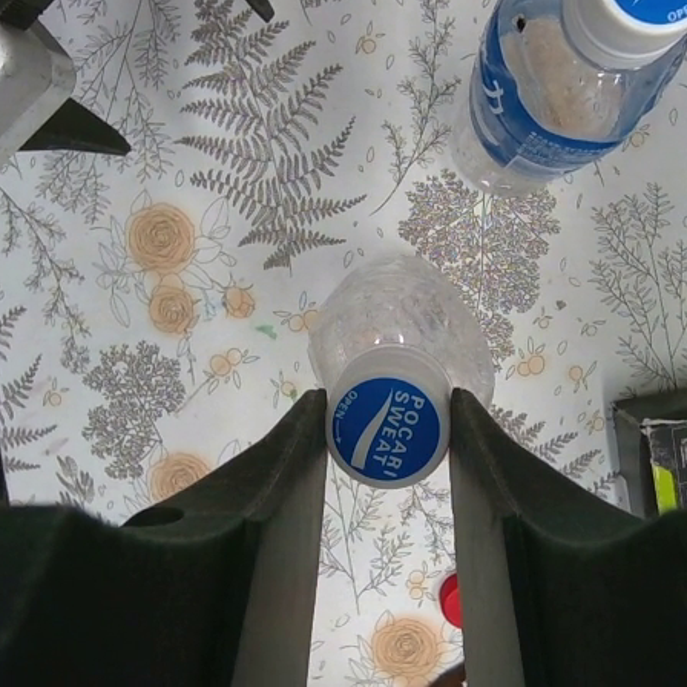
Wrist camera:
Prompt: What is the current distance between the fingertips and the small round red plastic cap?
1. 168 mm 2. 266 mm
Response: 2

